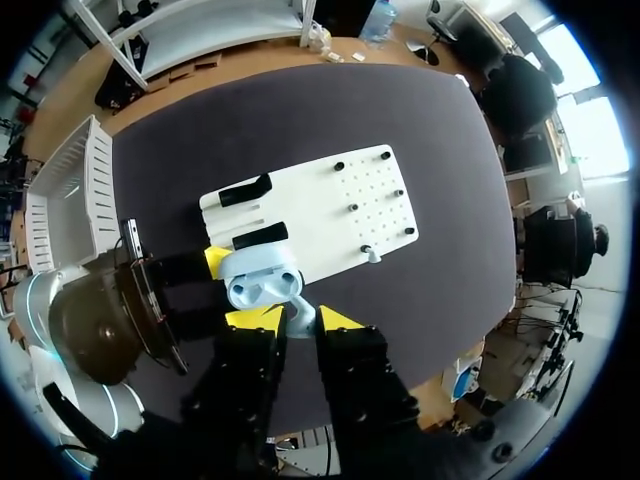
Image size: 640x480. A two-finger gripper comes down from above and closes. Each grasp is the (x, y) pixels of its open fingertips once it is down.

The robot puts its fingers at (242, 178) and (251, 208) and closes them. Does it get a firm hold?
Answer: Yes

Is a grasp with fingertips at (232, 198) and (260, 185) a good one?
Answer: No

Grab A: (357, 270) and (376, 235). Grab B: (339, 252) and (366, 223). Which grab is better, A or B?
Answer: A

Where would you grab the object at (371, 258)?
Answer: [[355, 257], [377, 248]]

